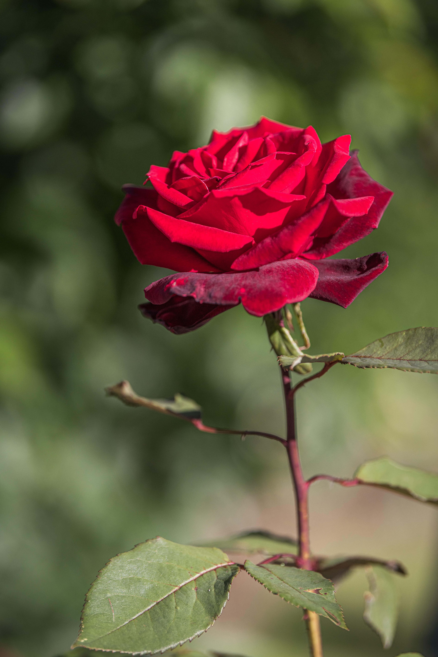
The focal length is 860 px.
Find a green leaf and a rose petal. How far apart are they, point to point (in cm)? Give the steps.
Green leaf: pixel (299, 588), depth ≈ 29.7 cm
Rose petal: pixel (241, 287), depth ≈ 29.6 cm
Gap in the image plane ≈ 10.6 cm
Depth gap = 29.7 - 29.6 = 0.1 cm
Total distance = √(gap in the image plane² + depth gap²) = √(10.6² + 0.1²) = 10.6 cm
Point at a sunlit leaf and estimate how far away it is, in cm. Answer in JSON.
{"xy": [155, 598], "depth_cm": 29.7}
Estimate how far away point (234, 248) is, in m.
0.314
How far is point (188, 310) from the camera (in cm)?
32.2
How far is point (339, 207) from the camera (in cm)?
31.2
